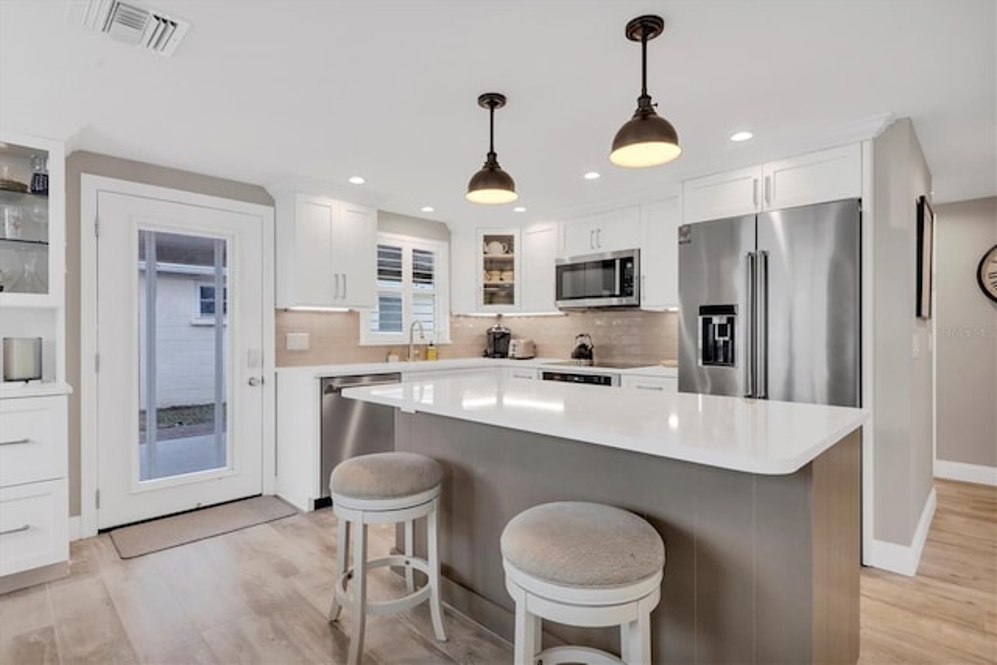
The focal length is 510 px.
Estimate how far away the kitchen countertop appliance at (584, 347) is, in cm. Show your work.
Opposite edges: (583, 332), (583, 365)
Actual span: about 30.5 cm
Apparent span = 365 - 332 = 33 px
Distance = focal length * actual span / apparent span = 510 * 30.5 / 33 = 471.4 cm
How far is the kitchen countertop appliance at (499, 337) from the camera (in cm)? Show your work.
Opposite edges: (500, 321), (500, 358)
Actual span: about 39.1 cm
Apparent span = 358 - 321 = 37 px
Distance = focal length * actual span / apparent span = 510 * 39.1 / 37 = 538.9 cm
